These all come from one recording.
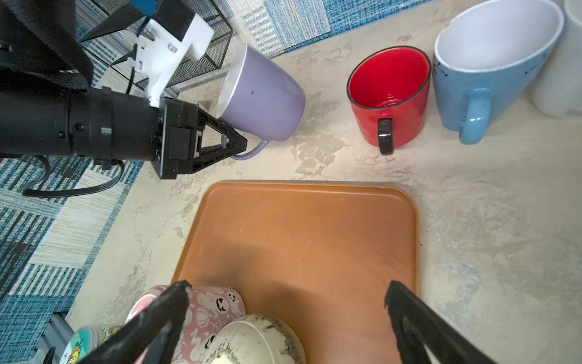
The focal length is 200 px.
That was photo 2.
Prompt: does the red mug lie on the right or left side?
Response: Right.

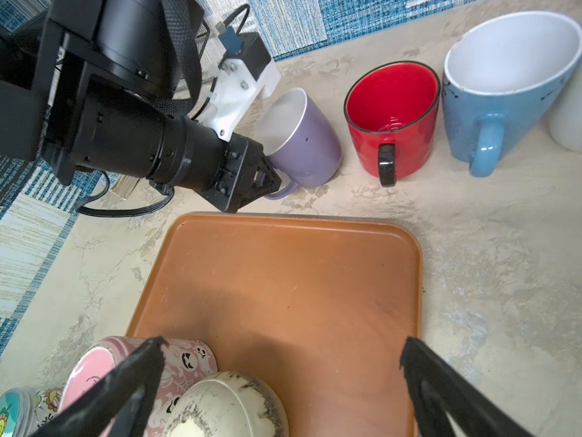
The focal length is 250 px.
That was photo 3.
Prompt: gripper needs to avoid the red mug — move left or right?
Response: Left.

